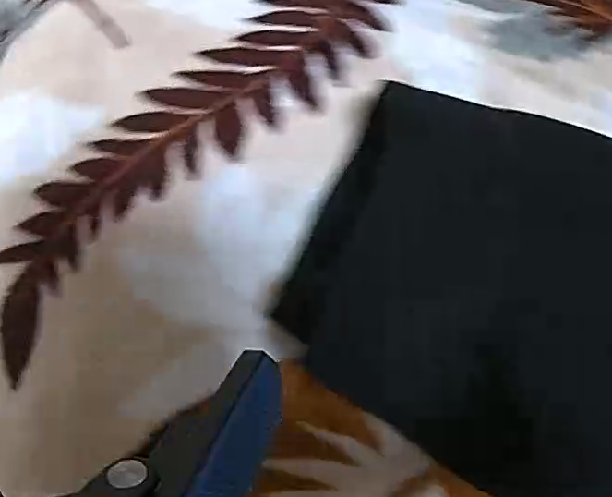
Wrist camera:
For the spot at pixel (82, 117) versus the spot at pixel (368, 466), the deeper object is the spot at pixel (82, 117).
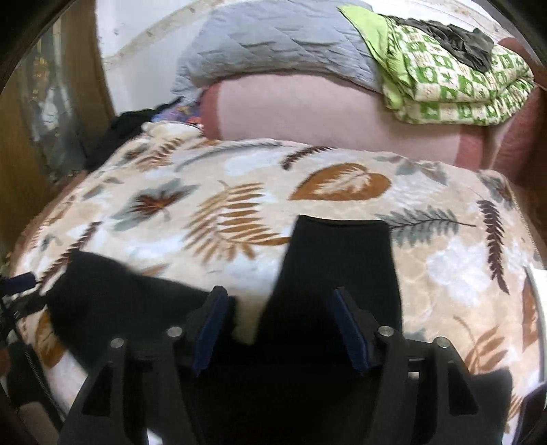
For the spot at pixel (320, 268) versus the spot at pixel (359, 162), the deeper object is the spot at pixel (359, 162).
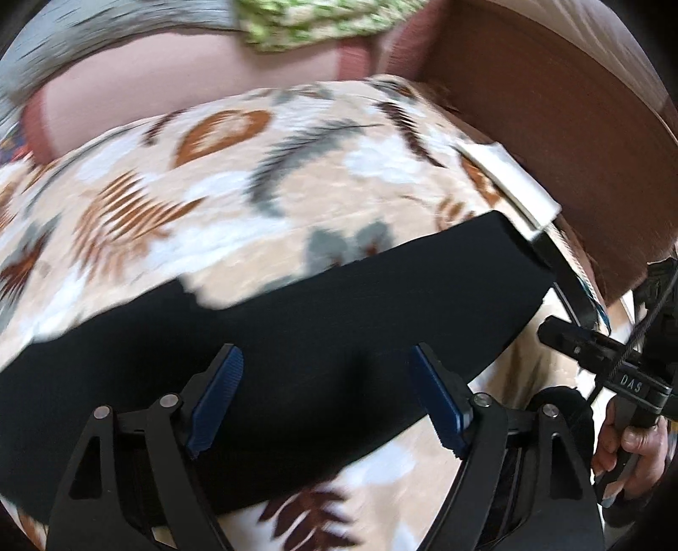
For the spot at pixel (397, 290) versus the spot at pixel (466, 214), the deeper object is the spot at pixel (466, 214).
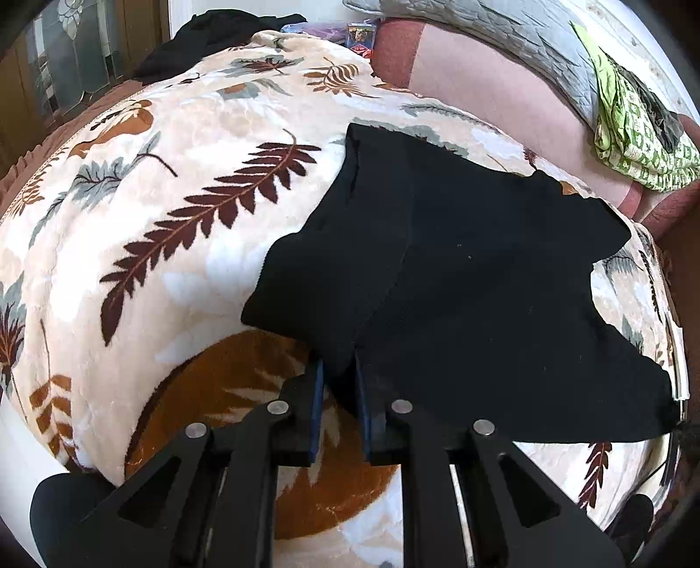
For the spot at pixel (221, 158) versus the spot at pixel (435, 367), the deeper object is the spot at pixel (221, 158).
